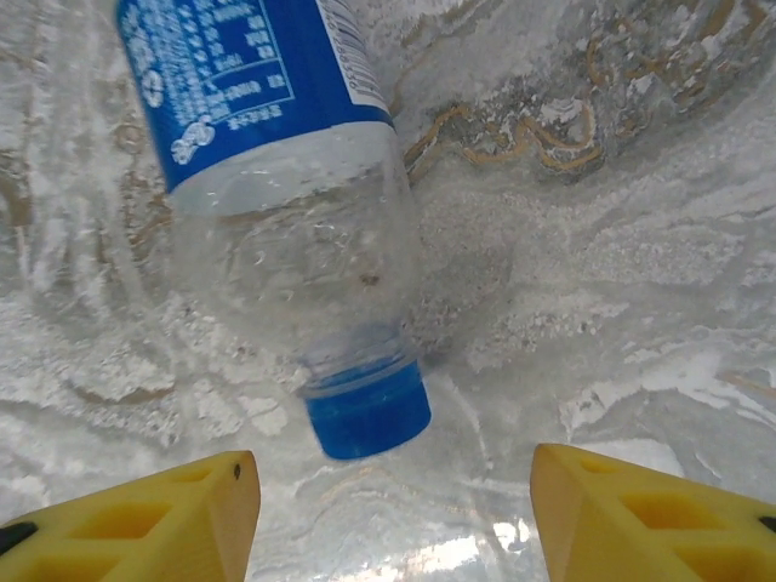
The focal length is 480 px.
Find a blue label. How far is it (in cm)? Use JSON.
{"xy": [238, 75], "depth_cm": 9.2}
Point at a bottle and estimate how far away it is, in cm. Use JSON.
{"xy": [297, 239], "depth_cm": 9.9}
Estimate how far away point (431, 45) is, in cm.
14.1
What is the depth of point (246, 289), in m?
0.103
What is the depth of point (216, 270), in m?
0.103
